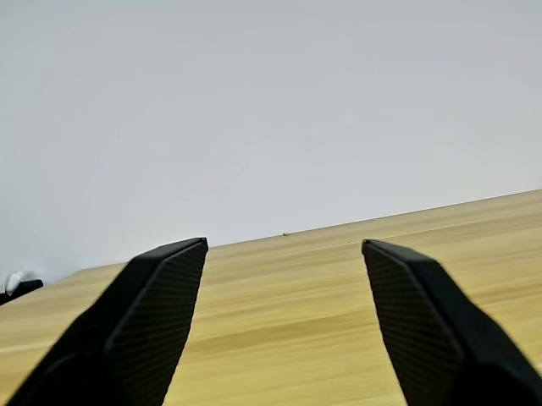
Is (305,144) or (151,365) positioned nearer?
(151,365)

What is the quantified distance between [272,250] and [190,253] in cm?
57.1

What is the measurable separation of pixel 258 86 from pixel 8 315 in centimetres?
76.9

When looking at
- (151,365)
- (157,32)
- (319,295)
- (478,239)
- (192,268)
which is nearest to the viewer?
(151,365)

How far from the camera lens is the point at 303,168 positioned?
2.483 feet

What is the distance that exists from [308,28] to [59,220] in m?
0.896

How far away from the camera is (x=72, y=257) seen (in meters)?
0.800

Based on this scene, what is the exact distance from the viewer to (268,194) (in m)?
0.771

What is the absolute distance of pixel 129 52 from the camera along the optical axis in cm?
66.8

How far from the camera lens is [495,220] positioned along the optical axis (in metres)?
0.592

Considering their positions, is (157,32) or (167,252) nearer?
(167,252)

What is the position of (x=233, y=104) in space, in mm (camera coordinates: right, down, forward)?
(-116, -322, 712)

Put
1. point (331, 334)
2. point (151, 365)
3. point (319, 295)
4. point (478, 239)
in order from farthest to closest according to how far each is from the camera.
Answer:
1. point (478, 239)
2. point (319, 295)
3. point (331, 334)
4. point (151, 365)

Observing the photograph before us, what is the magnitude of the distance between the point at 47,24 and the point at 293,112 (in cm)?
67.4

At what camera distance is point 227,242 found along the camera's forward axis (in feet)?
2.626

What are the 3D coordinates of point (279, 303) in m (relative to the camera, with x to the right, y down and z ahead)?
(0.007, 0.124, 0.381)

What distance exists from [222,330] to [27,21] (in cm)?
92.5

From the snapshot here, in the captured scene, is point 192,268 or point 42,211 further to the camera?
point 42,211

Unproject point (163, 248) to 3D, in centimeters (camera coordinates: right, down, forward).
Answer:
(-3.6, 0.9, 8.2)

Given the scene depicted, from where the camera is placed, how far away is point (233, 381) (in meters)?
0.246

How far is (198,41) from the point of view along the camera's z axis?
26.34 inches

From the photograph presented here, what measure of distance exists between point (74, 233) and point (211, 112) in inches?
21.82

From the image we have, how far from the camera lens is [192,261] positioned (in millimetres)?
88
